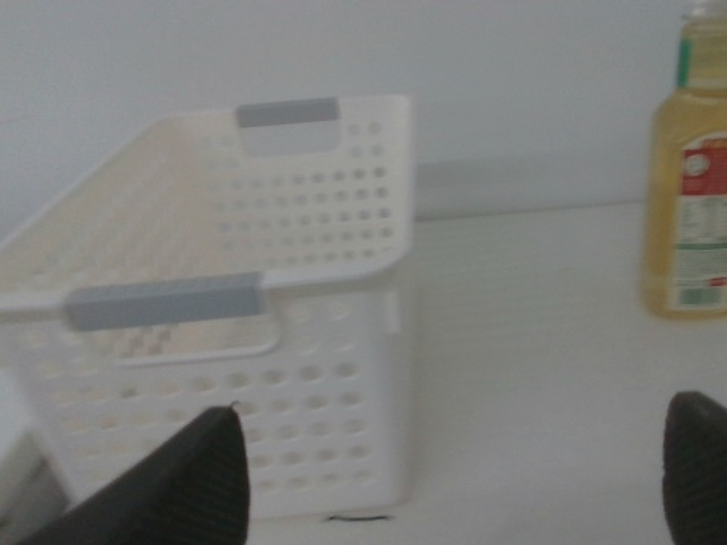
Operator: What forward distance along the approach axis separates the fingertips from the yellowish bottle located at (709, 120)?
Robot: Around 0.296 metres forward.
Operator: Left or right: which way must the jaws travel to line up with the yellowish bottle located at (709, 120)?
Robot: My answer: right.
